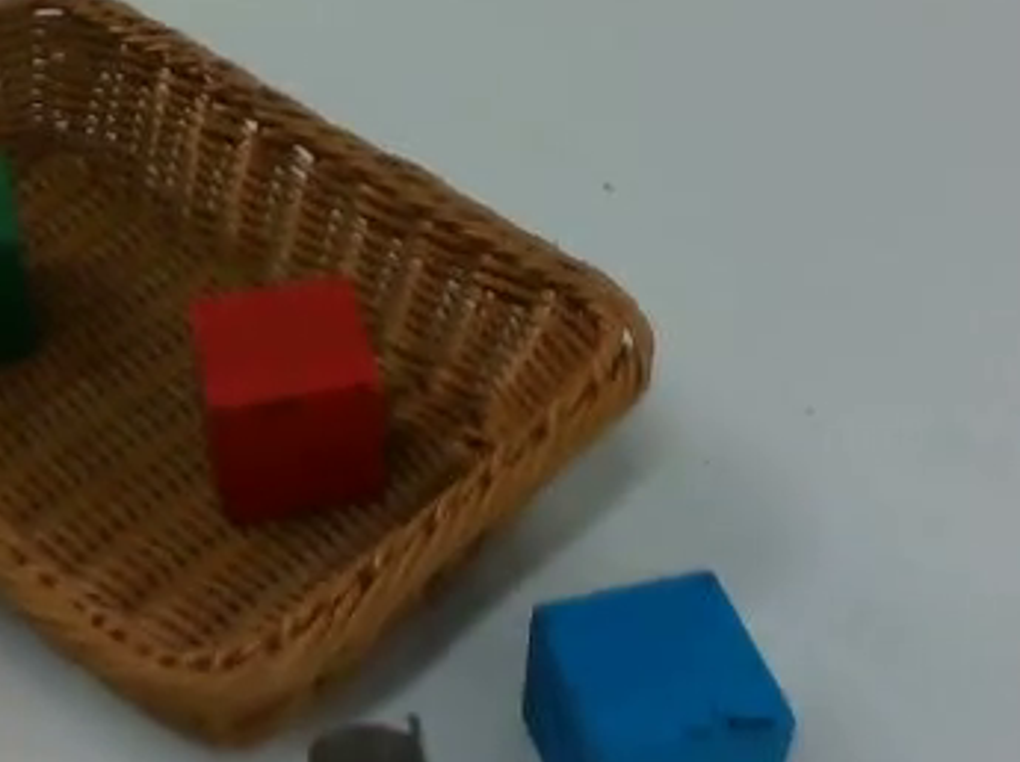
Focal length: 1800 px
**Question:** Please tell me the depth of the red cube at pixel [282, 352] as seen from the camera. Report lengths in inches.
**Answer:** about 20.1 in

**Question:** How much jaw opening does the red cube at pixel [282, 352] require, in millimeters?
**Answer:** about 49 mm

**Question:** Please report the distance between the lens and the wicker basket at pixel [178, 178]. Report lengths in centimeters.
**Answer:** about 63.0 cm

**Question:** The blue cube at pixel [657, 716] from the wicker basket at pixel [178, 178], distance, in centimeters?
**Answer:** about 27.6 cm

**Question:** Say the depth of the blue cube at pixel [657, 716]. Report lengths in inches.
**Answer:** about 17.1 in

